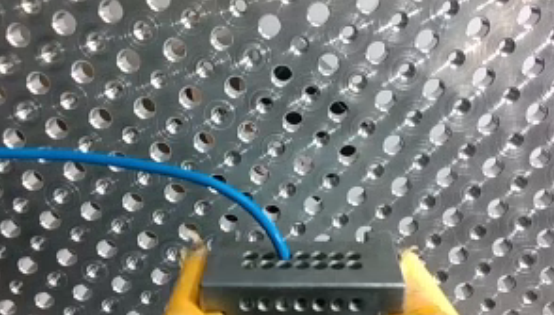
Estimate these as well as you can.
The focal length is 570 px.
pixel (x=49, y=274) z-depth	27.5 centimetres
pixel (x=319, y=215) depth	25.8 centimetres
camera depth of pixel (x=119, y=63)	24.0 centimetres
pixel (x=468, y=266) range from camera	26.3 centimetres
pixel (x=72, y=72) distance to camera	24.2 centimetres
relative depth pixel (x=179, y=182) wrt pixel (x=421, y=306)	14.3 centimetres
